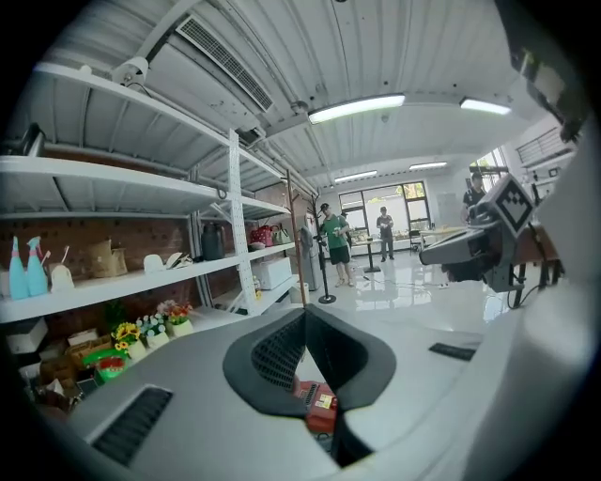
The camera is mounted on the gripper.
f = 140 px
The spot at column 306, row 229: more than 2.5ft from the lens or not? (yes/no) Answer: yes
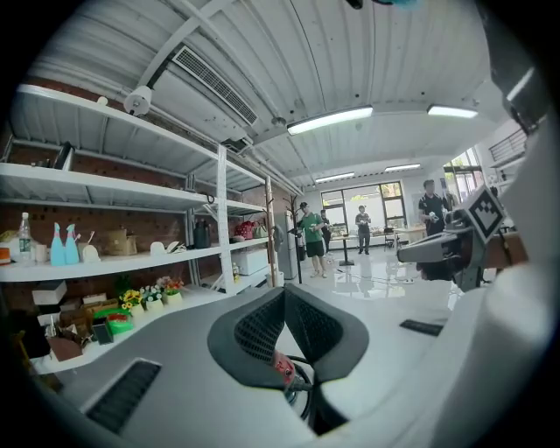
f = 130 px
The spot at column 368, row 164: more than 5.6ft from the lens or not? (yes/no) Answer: yes
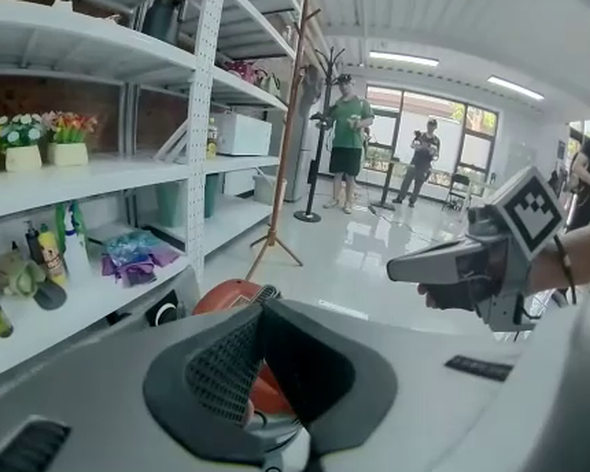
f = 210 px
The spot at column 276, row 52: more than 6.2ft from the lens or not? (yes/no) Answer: no
